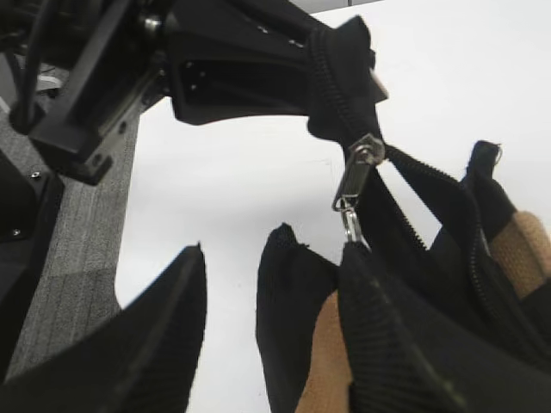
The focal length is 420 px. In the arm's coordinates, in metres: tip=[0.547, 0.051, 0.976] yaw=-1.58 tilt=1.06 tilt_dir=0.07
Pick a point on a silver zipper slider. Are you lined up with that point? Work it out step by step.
Silver zipper slider: pixel (368, 151)
Spot straight below the gripper: (291, 341)
Gap right in the image ≈ 0.029 m
Gap up in the image ≈ 0.027 m
Image right, in the arm's axes = (cos(yaw), sin(yaw)) = (cos(-1.58), sin(-1.58)) = (-0.009, -1.000)
Image up, in the arm's axes = (-sin(yaw), cos(yaw)) = (1.000, -0.009)
Move = gap right × image right + gap up × image up = 0.029 × (-0.009, -1.000) + 0.027 × (1.000, -0.009) = (0.027, -0.029) m
Goal = tip + move = (0.547, 0.051) + (0.027, -0.029) = (0.574, 0.022) m
Length of the move = √(0.027² + (-0.029)²) = 0.040 m
Lined up (within 0.02 m)? 0.040 ≥ 0.02, so no
